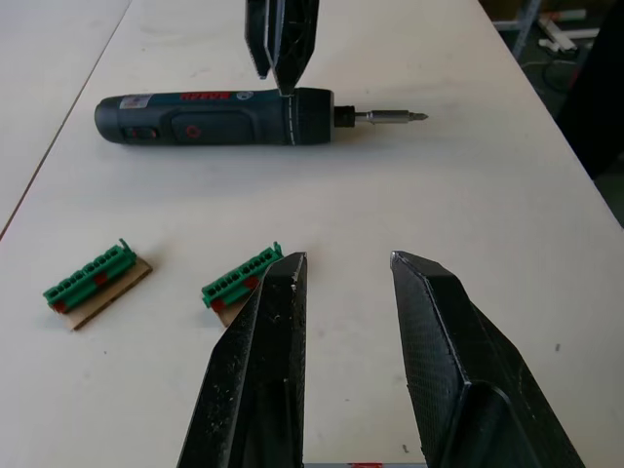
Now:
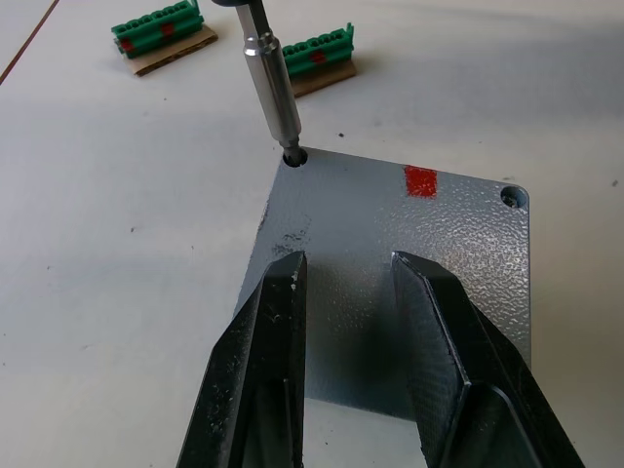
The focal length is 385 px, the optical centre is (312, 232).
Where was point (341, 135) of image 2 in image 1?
hidden
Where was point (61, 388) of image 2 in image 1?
out of view
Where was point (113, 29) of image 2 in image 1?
[45, 294]
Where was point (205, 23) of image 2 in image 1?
[138, 257]
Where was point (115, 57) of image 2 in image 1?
[50, 314]
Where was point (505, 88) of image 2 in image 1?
hidden
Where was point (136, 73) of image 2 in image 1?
[73, 329]
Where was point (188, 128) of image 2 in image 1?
[132, 383]
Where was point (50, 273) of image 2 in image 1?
out of view
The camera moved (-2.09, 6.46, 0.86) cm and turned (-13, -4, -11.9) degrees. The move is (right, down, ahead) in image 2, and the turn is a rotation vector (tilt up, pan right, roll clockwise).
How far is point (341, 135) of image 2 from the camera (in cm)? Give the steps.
Match in image 1: hidden, so can't triangulate
Depth ≈ 19.4 cm
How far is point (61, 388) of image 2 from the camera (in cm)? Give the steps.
Match in image 1: out of view, so can't triangulate
Depth ≈ 14.2 cm
